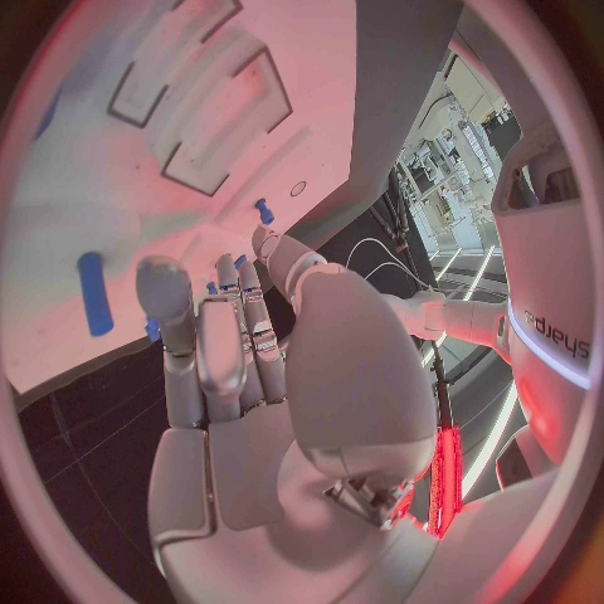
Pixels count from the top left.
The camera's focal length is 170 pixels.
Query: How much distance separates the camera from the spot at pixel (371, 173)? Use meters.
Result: Roughly 0.295 meters.
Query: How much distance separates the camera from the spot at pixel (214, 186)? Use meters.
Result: Roughly 0.090 meters.
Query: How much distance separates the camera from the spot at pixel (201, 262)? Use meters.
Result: Roughly 0.188 meters.
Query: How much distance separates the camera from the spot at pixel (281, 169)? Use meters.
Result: Roughly 0.137 meters.
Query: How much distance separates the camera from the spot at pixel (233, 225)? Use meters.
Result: Roughly 0.170 meters.
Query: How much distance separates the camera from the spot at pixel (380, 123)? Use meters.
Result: Roughly 0.156 meters.
